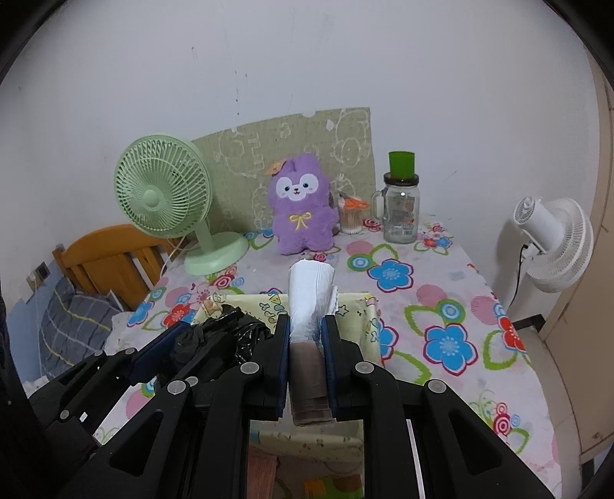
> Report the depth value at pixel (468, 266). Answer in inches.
14.6 in from the camera.
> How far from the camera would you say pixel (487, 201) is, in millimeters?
I'd estimate 523 mm.
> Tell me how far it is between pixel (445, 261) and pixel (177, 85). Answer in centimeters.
My estimate is 74.0 cm.
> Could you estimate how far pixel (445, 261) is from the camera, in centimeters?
The camera is 39.7 cm from pixel (445, 261).
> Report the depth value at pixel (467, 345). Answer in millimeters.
About 248 mm.
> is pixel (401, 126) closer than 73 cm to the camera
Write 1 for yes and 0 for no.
1
